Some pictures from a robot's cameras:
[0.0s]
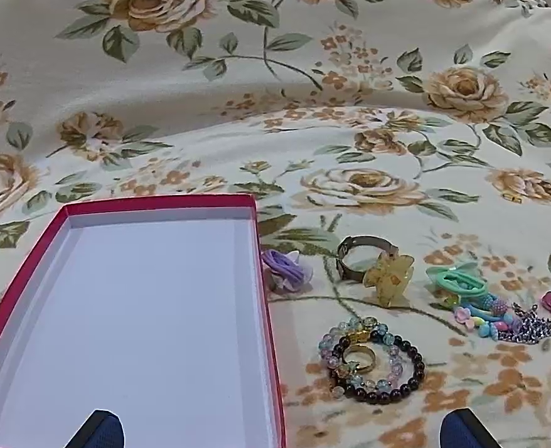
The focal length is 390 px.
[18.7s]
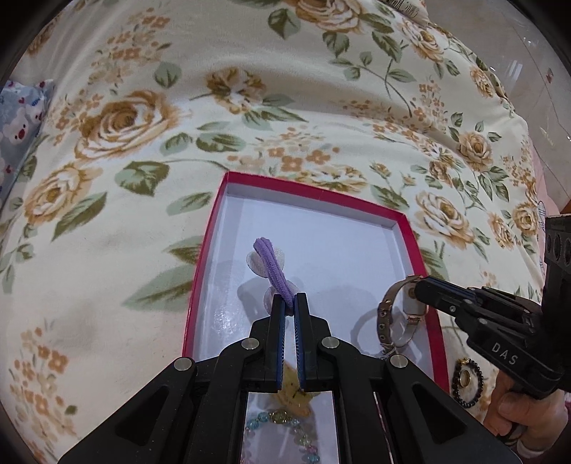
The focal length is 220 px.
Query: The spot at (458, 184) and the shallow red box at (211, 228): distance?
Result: 53.3 cm
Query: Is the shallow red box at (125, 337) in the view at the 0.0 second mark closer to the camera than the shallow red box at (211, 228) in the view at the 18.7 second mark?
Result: no
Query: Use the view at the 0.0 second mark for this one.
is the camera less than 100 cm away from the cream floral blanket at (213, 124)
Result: yes
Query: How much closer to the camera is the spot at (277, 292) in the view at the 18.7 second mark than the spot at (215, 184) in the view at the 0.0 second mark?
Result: 34.5 cm
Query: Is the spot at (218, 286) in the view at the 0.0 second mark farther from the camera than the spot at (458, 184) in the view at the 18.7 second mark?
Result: no
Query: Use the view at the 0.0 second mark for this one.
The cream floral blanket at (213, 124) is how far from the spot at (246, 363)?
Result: 45.2 cm
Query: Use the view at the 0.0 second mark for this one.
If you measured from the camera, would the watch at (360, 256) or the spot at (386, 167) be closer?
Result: the watch at (360, 256)
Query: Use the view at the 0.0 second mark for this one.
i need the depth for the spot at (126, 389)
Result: 22.4 cm
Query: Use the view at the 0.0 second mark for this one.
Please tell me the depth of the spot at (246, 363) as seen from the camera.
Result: 24.9 cm
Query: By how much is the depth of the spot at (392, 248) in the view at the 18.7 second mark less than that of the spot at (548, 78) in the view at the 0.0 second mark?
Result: 39.8 cm
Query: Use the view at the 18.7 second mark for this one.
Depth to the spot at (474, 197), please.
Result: 39.4 cm
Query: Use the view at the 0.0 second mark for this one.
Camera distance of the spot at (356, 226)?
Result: 39.0 cm
